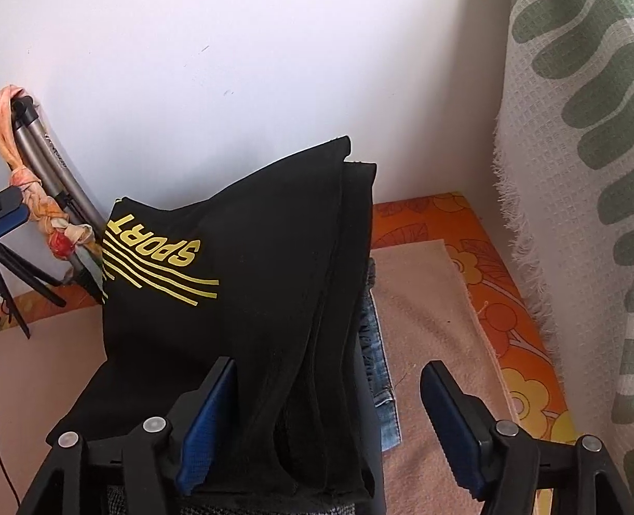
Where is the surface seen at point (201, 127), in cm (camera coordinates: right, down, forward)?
(-12.5, -14.1, 31.3)

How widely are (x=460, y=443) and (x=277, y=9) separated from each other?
1.120 ft

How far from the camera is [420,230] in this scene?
1.206ft

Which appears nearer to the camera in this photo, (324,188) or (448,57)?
(324,188)

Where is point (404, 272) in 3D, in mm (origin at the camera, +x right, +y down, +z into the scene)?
(90, 15, 323)

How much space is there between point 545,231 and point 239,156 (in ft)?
1.070

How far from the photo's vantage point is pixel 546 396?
203 mm

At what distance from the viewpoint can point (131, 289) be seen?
21.0 centimetres

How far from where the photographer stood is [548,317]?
24.1cm

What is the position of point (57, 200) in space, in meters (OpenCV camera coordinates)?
(-0.299, -0.071, 0.278)

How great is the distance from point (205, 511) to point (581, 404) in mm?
288

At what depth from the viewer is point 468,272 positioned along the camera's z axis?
1.016 ft

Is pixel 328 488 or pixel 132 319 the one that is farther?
pixel 132 319

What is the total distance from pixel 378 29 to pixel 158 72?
0.226 meters

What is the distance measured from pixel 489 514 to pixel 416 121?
358mm

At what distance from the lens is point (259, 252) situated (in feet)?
0.543

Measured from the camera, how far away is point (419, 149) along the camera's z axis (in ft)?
1.148

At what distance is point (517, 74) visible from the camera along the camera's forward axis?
23.3cm

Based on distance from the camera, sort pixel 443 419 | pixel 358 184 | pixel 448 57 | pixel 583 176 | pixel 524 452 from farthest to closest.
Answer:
pixel 448 57, pixel 583 176, pixel 358 184, pixel 443 419, pixel 524 452

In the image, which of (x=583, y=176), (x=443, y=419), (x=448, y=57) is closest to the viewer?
(x=443, y=419)

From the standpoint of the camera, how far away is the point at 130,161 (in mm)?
326

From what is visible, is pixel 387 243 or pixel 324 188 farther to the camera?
pixel 387 243

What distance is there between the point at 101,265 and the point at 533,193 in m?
0.481
